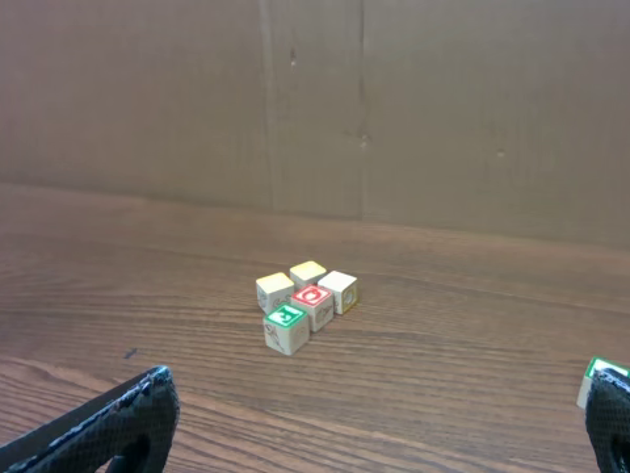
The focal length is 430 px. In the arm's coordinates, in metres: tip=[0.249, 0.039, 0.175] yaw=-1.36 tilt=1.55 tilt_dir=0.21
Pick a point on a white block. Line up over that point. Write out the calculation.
White block: pixel (288, 321)
Going straight down, the gripper lands: below the image
Gap right in the image ≈ -0.079 m
Gap up in the image ≈ 0.235 m
Image right, in the arm's axes = (cos(yaw), sin(yaw)) = (cos(-1.36), sin(-1.36)) = (0.209, -0.978)
Image up, in the arm's axes = (-sin(yaw), cos(yaw)) = (0.978, 0.209)
Move = gap right × image right + gap up × image up = -0.079 × (0.209, -0.978) + 0.235 × (0.978, 0.209) = (0.213, 0.126) m
Goal = tip + move = (0.249, 0.039) + (0.213, 0.126) = (0.462, 0.165) m
Distance to move = √(0.213² + 0.126²) = 0.247 m
Lined up before moving (within 0.02 m)? 0.247 ≥ 0.02, so no
